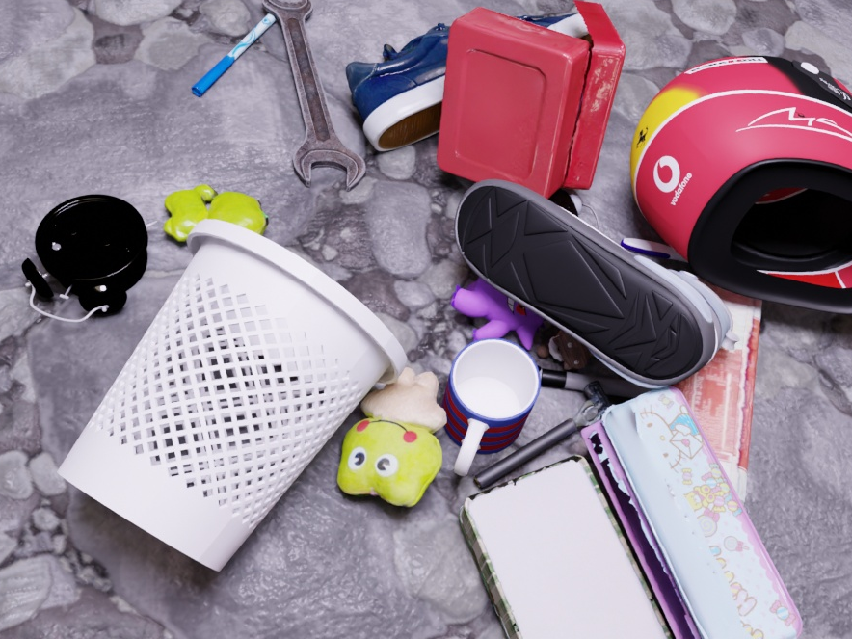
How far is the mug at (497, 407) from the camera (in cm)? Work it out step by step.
Edges: (507, 340), (462, 476)
Actual size across the line of sight ≈ 12.0 cm
Apparent size = √((507 - 462)² + (476 - 340)²) = 143 px
Focal length ≈ 880 px
Distance from the camera = focal length × actual size / apparent size = 880 × 12.0 / 143 = 73.8 cm
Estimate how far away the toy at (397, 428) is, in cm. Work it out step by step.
Edges: (407, 366), (406, 507)
Actual size across the line of sight ≈ 11.6 cm
Apparent size = √((407 - 406)² + (507 - 366)²) = 141 px
Distance from the camera = focal length × actual size / apparent size = 880 × 11.6 / 141 = 72.4 cm
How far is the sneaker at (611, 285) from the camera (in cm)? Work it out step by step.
Edges: (460, 200), (730, 343)
Actual size across the line of sight ≈ 27.1 cm
Apparent size = √((730 - 460)² + (343 - 200)²) = 306 px
Distance from the camera = focal length × actual size / apparent size = 880 × 27.1 / 306 = 77.9 cm
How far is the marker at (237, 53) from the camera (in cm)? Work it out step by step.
Edges: (193, 95), (273, 15)
Actual size across the line of sight ≈ 12.0 cm
Apparent size = √((273 - 193)² + (95 - 15)²) = 113 px
Distance from the camera = focal length × actual size / apparent size = 880 × 12.0 / 113 = 93.5 cm
